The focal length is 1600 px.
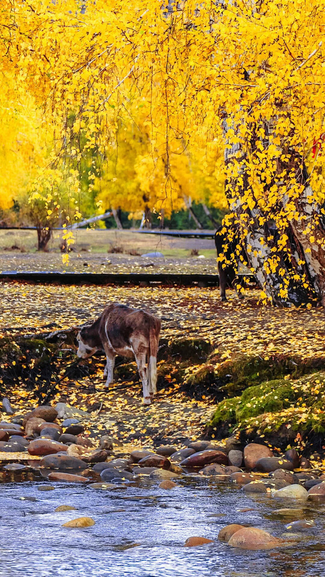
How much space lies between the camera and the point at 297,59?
1750 cm

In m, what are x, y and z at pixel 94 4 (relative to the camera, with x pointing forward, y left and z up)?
(24.39, 1.04, 4.32)

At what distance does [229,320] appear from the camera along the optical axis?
26578 millimetres

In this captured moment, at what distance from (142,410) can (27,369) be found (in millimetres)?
2972

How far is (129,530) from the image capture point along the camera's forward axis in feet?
43.2

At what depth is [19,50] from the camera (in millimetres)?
28781

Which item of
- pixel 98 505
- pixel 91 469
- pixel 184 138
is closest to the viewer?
pixel 98 505

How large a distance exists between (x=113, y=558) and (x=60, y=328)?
1413cm

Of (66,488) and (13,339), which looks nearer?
(66,488)

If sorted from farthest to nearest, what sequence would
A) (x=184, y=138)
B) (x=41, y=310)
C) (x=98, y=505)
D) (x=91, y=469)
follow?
1. (x=41, y=310)
2. (x=184, y=138)
3. (x=91, y=469)
4. (x=98, y=505)

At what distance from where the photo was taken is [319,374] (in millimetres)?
20250

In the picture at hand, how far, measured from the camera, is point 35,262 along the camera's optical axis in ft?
174

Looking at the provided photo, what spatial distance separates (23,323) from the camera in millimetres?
26391

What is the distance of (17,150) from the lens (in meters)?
59.9

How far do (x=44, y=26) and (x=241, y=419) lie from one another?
19.9ft

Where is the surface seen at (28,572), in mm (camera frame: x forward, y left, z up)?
(11211, 938, -1988)

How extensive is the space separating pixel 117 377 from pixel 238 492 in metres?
8.30

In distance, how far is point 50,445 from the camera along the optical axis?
60.9 feet

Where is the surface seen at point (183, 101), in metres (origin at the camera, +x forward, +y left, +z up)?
(20.16, -0.27, 2.36)

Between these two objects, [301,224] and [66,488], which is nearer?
[66,488]

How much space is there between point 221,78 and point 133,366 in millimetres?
6404

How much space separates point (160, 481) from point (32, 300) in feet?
49.7

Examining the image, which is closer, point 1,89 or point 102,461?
point 102,461
